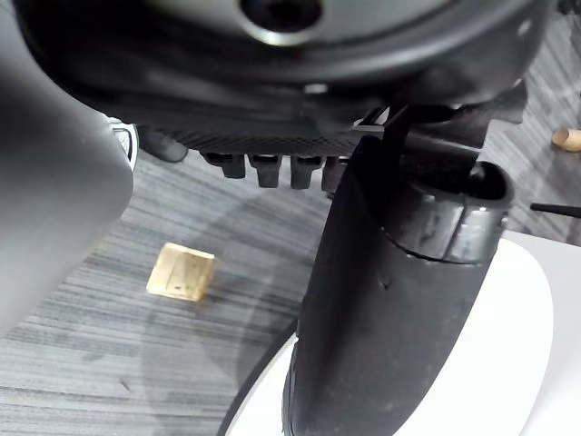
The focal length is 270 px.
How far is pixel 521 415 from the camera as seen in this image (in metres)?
0.639

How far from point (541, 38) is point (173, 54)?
54mm

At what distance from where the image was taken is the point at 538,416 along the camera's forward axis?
0.653 metres

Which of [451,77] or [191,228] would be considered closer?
[451,77]

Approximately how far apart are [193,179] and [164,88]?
581 mm

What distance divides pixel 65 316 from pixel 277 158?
0.672m

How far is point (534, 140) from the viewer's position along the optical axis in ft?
3.285

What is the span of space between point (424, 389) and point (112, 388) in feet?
2.618

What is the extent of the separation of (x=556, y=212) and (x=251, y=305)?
119.2 cm

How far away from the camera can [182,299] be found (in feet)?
2.084

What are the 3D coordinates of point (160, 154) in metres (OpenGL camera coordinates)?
(-0.280, 0.156, -0.543)

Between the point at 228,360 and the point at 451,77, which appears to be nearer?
the point at 451,77

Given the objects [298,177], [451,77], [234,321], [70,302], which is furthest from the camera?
[234,321]

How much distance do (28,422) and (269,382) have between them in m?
0.659

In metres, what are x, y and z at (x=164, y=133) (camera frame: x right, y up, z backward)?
(-0.037, 0.027, -0.073)

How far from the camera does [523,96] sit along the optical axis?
0.044 metres

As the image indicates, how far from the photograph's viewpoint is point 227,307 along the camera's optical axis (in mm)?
680

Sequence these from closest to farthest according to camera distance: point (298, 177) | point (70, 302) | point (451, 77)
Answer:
point (451, 77) < point (298, 177) < point (70, 302)

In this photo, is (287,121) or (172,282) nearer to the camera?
(287,121)

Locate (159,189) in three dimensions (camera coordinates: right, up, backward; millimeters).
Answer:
(-292, 91, -563)

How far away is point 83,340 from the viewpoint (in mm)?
578

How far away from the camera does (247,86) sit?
0.150 feet

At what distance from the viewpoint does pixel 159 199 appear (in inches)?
22.34
